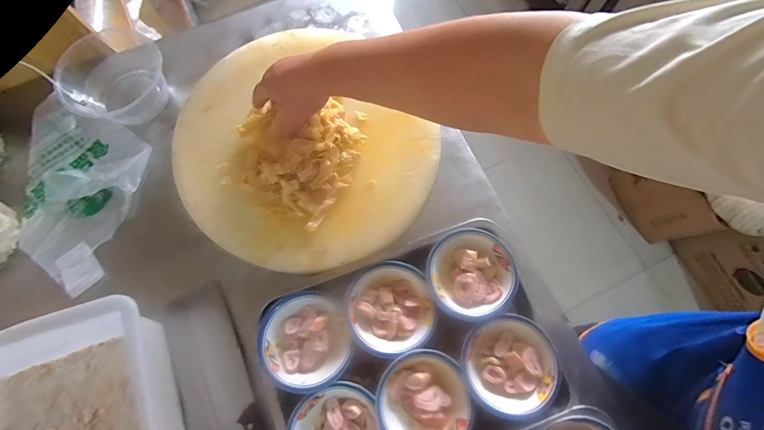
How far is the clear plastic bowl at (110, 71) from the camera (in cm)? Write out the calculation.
Endpoints: (52, 82), (166, 83)
True size ≈ 20.0 cm
Size in pixels = √((166 - 52)² + (83 - 82)²) = 114 px
Focal length ≈ 350 px
Depth = focal length × true size / size in pixels = 350 × 20.0 / 114 = 61.4 cm
